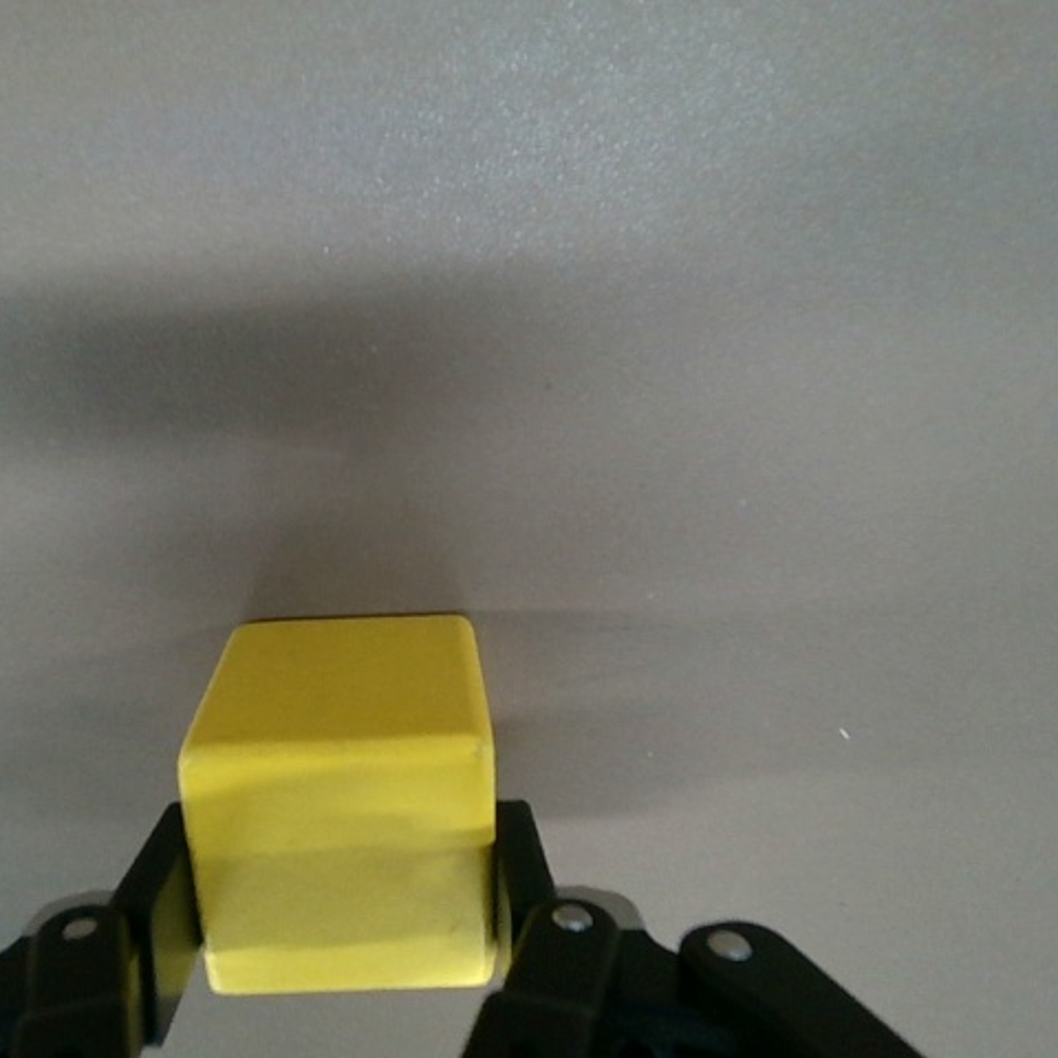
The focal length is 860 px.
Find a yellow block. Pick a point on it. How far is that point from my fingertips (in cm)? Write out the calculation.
Where the fingertips would meet: pixel (348, 843), depth ≈ 16.4 cm
Yellow block: pixel (338, 783), depth ≈ 13.0 cm
Forward = object depth − fingertip depth = 13.0 − 16.4 = -3.4 cm
Right of the fingertips ≈ 0.1 cm
Down from the fingertips ≈ -2.2 cm
Distance = √(forward² + right² + down²) = √((-3.4)² + 0.1² + (-2.2)²) = 4.1 cm
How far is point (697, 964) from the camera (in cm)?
10.3
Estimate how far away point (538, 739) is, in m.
0.180
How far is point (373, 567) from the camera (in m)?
0.169
